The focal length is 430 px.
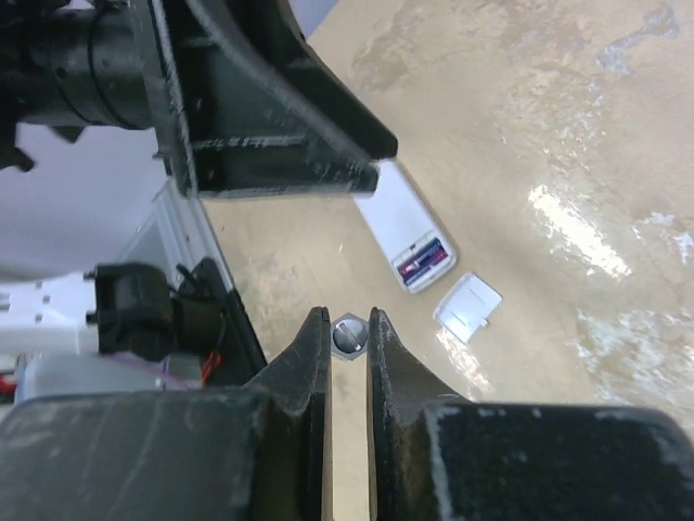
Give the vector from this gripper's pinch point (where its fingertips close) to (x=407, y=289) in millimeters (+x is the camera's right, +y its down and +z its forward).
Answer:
(46, 1, 218)

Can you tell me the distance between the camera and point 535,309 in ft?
1.032

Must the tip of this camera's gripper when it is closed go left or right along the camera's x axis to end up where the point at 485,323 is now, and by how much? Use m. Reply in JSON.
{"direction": "right", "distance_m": 0.102}

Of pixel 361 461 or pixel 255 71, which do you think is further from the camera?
pixel 361 461

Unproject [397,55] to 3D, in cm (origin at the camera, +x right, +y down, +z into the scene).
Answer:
(4.5, -22.8, 45.7)

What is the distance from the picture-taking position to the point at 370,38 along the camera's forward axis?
48.9 centimetres

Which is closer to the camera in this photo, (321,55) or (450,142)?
(450,142)

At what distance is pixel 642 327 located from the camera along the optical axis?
274mm

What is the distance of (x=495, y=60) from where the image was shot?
0.385 m

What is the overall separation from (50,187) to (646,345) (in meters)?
0.707

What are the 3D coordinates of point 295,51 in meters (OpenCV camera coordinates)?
(-0.029, -0.104, 0.205)

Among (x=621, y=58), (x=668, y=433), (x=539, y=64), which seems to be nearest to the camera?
(x=668, y=433)

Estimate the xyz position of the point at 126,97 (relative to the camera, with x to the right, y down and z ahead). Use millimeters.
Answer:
(-104, -77, 192)

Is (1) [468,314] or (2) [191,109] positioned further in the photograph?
(1) [468,314]

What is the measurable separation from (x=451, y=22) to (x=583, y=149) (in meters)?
0.203

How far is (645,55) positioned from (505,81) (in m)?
0.103

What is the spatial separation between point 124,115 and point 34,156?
18.45 inches

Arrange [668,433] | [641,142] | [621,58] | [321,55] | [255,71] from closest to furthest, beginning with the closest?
[668,433], [255,71], [641,142], [621,58], [321,55]

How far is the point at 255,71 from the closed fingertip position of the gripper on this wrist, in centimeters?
10.3

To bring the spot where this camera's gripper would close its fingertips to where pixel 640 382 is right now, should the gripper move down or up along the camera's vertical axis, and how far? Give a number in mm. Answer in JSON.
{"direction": "down", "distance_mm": 55}

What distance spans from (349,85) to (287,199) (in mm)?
149

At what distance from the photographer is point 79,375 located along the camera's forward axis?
0.689 m

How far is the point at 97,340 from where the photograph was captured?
380mm

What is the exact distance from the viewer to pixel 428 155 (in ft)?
1.322

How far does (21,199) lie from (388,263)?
0.530 metres

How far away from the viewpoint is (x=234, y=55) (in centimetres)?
16.2

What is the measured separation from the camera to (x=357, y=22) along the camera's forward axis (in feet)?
1.667
